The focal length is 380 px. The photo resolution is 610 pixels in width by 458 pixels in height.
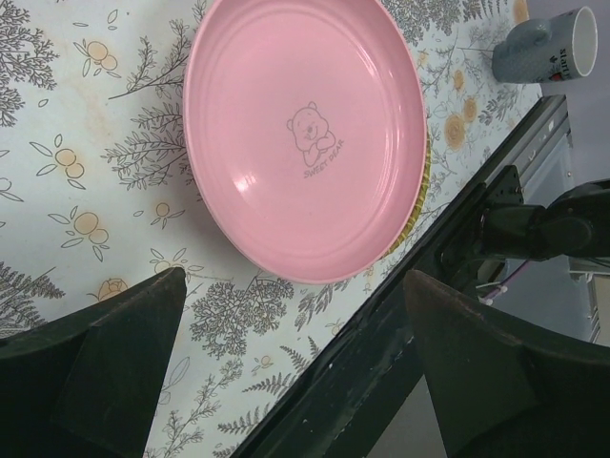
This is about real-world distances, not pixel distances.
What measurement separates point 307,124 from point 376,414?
0.960 ft

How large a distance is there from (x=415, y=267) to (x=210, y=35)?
295mm

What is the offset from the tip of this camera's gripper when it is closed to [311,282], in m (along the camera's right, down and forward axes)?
(0.010, 0.014, 0.089)

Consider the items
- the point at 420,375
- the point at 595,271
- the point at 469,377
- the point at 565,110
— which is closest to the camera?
the point at 469,377

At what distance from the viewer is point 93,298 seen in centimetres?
21.3

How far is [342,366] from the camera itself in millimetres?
343

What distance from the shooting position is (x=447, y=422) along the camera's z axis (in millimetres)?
107

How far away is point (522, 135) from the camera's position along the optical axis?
51.4cm

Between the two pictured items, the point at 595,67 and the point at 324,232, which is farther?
the point at 595,67

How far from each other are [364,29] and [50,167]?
22.2 centimetres

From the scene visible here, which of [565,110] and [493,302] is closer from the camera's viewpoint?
[493,302]

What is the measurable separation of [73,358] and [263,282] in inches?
8.11

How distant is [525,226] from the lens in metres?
0.41

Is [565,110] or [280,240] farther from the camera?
[565,110]

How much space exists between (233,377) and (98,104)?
199mm

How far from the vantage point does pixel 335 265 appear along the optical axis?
26.3 cm

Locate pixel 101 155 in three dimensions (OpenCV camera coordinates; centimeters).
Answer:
(-11.0, -4.3, 20.9)

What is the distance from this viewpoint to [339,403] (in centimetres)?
34.3

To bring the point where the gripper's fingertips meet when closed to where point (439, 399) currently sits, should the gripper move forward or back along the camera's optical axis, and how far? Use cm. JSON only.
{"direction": "back", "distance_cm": 3.7}

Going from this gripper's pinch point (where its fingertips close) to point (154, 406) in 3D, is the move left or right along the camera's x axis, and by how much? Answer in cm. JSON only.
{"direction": "left", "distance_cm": 4.5}

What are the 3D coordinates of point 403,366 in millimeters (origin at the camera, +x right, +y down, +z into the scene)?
(113, 143, 396)

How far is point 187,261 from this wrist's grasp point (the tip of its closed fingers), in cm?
11.8

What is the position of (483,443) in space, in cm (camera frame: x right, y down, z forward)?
(4.4, 5.0, 8.7)

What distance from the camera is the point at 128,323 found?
0.10 m

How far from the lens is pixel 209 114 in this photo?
212 mm

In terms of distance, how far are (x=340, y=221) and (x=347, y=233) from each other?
1.0cm

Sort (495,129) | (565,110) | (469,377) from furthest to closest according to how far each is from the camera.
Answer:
1. (565,110)
2. (495,129)
3. (469,377)
